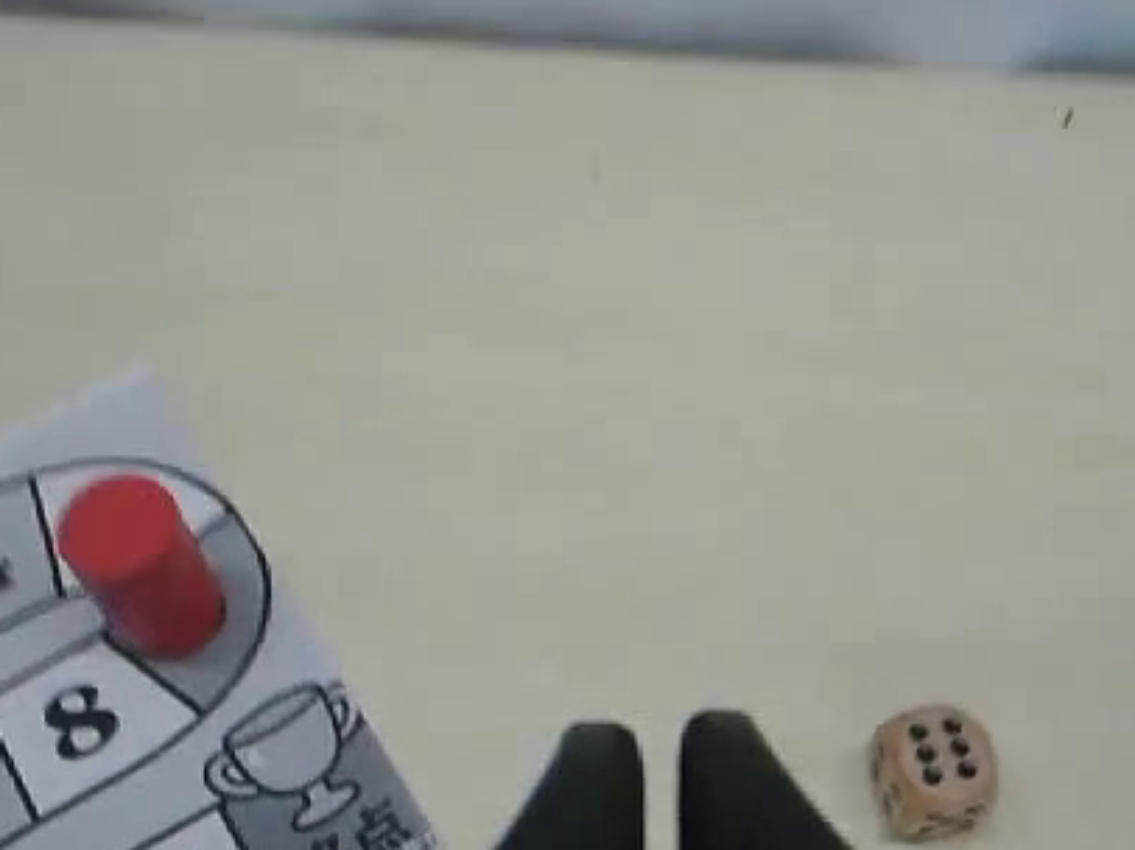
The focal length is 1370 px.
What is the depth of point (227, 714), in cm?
42.5
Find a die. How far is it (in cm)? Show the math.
Pixel: (932, 761)
Endpoints: (918, 707), (950, 832)
Size in pixels = √((950 − 918)² + (832 − 707)²) = 129 px
Actual size ≈ 3.6 cm
Depth = focal length × actual size / size in pixels = 1370 × 3.6 / 129 = 38.2 cm
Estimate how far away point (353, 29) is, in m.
0.569
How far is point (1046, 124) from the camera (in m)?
0.534
